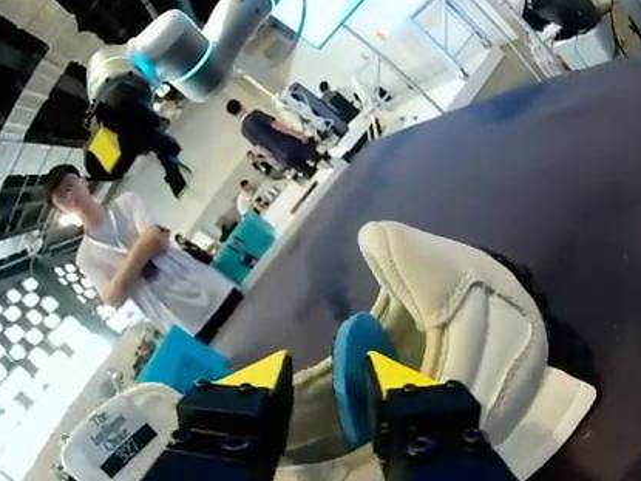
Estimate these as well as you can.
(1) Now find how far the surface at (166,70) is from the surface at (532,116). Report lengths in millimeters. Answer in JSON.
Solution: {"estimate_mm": 514}
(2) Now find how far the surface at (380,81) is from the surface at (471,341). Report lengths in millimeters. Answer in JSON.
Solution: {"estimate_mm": 4547}
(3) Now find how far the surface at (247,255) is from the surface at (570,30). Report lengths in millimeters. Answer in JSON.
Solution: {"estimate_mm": 2278}
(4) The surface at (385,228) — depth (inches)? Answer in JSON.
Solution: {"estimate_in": 4.3}
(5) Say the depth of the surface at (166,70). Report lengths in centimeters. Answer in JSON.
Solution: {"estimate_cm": 42.7}
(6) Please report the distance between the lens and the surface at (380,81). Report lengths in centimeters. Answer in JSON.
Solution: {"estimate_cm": 400.7}
